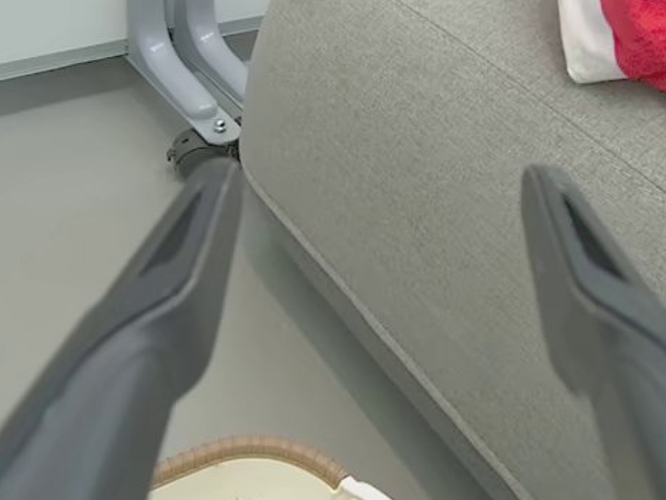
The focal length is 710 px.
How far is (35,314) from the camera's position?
0.62 meters

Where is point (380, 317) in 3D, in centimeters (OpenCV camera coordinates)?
(3.5, 4.7, 51.3)

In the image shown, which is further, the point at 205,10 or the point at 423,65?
the point at 205,10

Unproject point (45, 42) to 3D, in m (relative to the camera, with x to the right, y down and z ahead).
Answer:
(-0.310, -0.224, 0.745)

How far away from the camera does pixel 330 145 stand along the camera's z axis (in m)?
0.49

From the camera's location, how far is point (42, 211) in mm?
701

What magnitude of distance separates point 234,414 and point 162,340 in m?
0.53

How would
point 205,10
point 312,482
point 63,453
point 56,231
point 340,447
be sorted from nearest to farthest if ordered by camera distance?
1. point 63,453
2. point 312,482
3. point 340,447
4. point 56,231
5. point 205,10

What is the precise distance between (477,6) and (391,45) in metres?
0.06

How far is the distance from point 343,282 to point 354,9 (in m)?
0.20

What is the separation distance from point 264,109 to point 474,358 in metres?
0.25

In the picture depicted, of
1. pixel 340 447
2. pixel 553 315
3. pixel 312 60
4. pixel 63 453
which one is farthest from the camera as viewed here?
pixel 340 447

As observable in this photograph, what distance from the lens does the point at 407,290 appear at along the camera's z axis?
47.1 centimetres

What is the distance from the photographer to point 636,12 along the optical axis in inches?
12.92

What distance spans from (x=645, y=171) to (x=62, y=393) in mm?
335

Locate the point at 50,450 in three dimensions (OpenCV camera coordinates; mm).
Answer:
(-25, 18, 66)

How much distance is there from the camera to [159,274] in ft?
0.28

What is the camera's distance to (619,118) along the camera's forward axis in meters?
0.36

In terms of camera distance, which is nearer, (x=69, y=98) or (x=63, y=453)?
(x=63, y=453)

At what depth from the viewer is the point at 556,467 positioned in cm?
41.6

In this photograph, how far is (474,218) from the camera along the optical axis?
1.319 feet

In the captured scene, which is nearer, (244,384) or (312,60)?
(312,60)

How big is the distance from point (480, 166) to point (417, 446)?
0.948 feet
